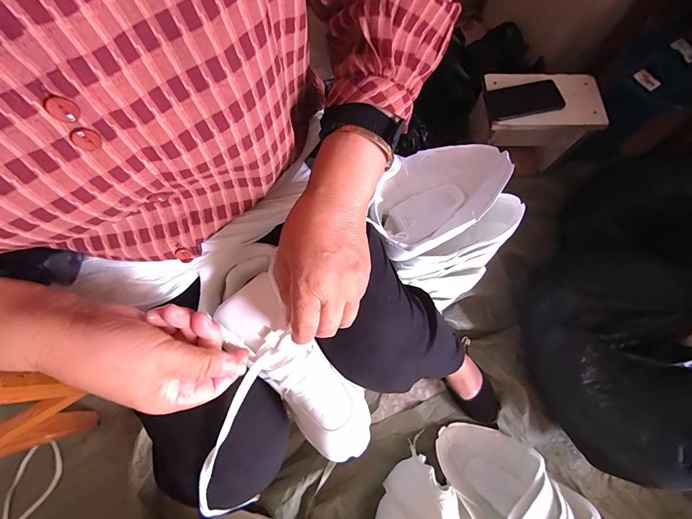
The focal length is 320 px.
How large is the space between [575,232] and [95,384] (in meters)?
0.920

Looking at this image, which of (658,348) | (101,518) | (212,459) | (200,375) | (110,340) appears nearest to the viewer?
(110,340)

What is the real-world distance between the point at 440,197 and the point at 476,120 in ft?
1.249

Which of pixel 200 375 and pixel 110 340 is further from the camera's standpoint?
pixel 200 375

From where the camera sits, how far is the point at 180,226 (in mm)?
281

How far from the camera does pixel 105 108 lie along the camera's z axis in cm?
16.4

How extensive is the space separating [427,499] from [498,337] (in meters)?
0.376

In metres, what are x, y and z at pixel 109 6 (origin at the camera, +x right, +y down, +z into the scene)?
(-0.106, -0.114, 0.144)

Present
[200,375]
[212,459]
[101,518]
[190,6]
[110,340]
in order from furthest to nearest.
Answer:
[101,518]
[212,459]
[200,375]
[110,340]
[190,6]

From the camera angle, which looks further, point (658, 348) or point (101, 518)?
point (101, 518)

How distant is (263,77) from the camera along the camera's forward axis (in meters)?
0.209

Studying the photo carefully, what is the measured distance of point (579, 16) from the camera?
747 mm

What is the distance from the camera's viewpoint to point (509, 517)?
0.580m

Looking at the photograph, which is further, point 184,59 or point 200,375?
point 200,375

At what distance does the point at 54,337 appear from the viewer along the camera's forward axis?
0.204m

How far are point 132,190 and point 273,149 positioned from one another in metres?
0.104

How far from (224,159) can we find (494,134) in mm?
681

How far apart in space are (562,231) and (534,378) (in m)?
0.360

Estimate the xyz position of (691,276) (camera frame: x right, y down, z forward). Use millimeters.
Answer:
(631, 31, 585)

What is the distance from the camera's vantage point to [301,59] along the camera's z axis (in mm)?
269

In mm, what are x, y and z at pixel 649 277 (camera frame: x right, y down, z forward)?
(560, 33, 593)

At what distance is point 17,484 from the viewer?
2.254 ft

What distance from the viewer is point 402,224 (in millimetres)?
538
